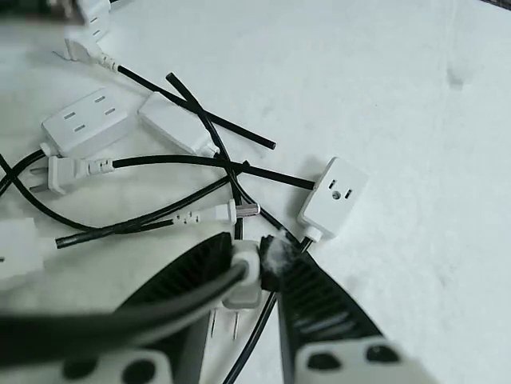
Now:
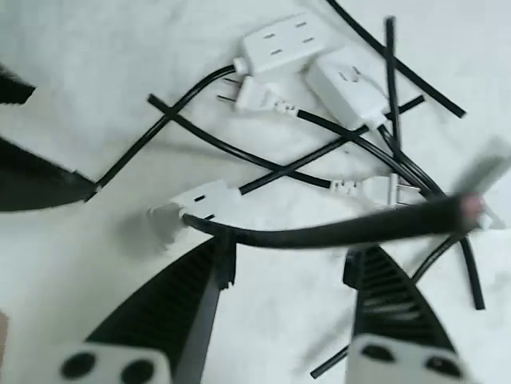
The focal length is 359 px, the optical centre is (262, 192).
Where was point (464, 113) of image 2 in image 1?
[274, 144]
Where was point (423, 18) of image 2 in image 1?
[223, 73]
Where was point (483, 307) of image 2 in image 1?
hidden
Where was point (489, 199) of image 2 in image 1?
[311, 212]
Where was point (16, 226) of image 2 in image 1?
out of view
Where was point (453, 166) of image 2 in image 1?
[280, 192]
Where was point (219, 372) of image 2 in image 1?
out of view
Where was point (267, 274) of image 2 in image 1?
hidden
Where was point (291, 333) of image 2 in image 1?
out of view
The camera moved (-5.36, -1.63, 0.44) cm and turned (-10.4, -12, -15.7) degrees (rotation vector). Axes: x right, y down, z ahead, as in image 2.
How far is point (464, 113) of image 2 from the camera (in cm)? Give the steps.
Match in image 1: (274, 144)
Lens distortion: small
With the camera's turn undone = (274, 144) rotated by (10.4, 12, 15.7) degrees = (375, 89)
Parallax in x = 375 - 464 = -89 px
Pixels from centre = 375 - 262 = 113 px
Depth = (focal length * move right - pixels from centre * move ahead) / parallax = (359 * (-5.36) - 113 * 0.44) / (-89) = (-1924.24 - 49.72) / (-89) = -1973.96 / (-89) = 22.2 cm
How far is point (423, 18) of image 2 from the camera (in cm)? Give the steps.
Match in image 1: (223, 73)
Lens distortion: small
With the camera's turn undone = (223, 73) rotated by (10.4, 12, 15.7) degrees = (344, -2)
Parallax in x = 344 - 423 = -79 px
Pixels from centre = 344 - 262 = 82 px
Depth = (focal length * move right - pixels from centre * move ahead) / parallax = (359 * (-5.36) - 82 * 0.44) / (-79) = (-1924.24 - 36.08) / (-79) = -1960.32 / (-79) = 24.8 cm
